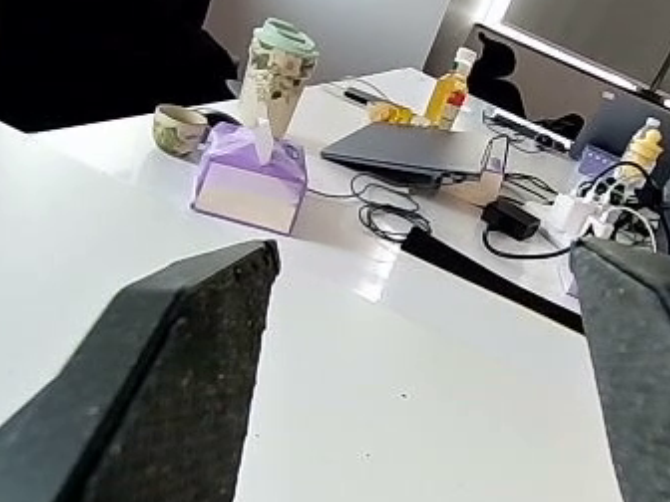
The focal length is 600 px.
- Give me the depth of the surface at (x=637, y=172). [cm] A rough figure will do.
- Roughly 92 centimeters from the viewpoint.
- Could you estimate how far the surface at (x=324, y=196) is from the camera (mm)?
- Looks like 732 millimeters.
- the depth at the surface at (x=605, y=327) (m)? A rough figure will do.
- I'd say 0.08 meters.
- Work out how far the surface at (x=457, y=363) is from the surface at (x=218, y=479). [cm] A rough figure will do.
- Estimated: 45 centimeters.
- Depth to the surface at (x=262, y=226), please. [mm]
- 605 millimeters from the camera.
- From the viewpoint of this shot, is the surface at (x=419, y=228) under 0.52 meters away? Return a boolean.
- False
